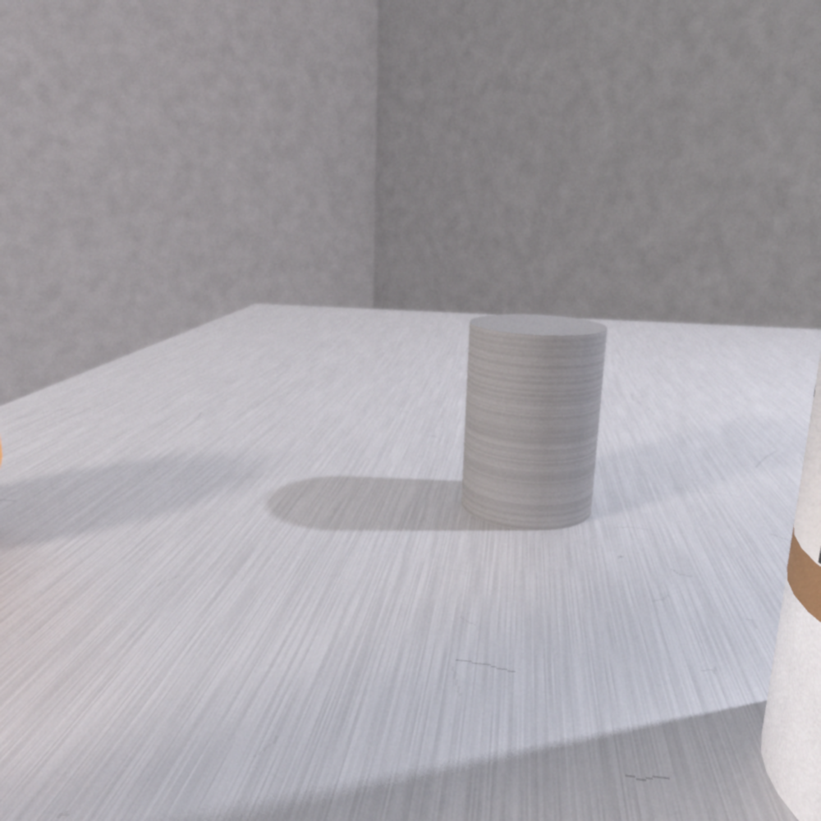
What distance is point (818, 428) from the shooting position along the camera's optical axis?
15.3 cm

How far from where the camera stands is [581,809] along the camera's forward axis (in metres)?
0.159

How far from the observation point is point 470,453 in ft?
0.982

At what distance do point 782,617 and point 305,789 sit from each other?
10.2 centimetres

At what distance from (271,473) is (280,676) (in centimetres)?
14.9

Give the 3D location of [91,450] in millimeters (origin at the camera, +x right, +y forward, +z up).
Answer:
(-140, 364, -17)

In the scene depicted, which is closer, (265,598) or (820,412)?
(820,412)

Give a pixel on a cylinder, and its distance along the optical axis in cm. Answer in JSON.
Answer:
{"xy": [532, 419], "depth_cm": 28.1}

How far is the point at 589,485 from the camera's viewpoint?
29.8 cm

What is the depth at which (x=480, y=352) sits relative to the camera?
0.287 metres

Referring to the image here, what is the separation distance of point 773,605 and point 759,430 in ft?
0.667

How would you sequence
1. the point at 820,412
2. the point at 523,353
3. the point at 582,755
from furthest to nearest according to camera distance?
the point at 523,353
the point at 582,755
the point at 820,412

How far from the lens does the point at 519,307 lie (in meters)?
3.647

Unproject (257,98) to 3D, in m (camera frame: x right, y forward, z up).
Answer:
(-0.689, 3.735, 1.406)

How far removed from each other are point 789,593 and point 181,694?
0.440 ft

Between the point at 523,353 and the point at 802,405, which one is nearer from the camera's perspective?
the point at 523,353

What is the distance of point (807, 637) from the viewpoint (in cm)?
15.5

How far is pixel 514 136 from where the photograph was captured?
3.527 metres
